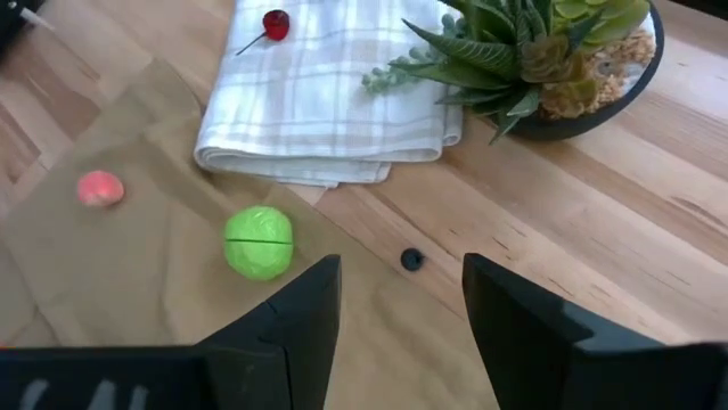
The distance from the camera to the surface at (38, 146) is 39.4 cm.
Seen from the camera, of the surface at (357, 295) and the surface at (71, 212) the further one is the surface at (71, 212).
Of the surface at (415, 46) and the surface at (481, 81), the one farther from the camera is the surface at (415, 46).
From the viewpoint of this photo, the surface at (444, 172) is 26.5 cm away.
Judging by eye, the surface at (250, 114) is 29.9 cm from the camera.
The surface at (481, 81) lies at a distance from the surface at (250, 114) of about 18.7 cm.
